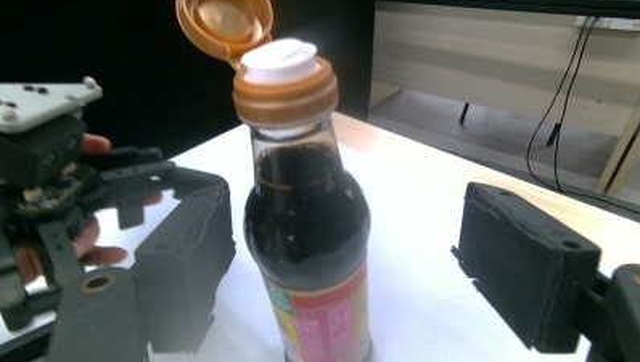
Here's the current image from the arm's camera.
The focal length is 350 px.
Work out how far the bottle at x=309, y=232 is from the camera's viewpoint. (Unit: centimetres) Around 15.4 cm.
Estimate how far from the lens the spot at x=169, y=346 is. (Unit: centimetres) Looks like 7.2 cm.
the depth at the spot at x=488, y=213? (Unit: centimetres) Roughly 8.5 cm.
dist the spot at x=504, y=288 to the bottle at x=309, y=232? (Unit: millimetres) It's about 87 mm.
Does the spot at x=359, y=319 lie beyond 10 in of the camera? No.
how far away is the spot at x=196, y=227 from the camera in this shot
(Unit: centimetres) The spot at x=196, y=227 sits about 7.6 cm away.
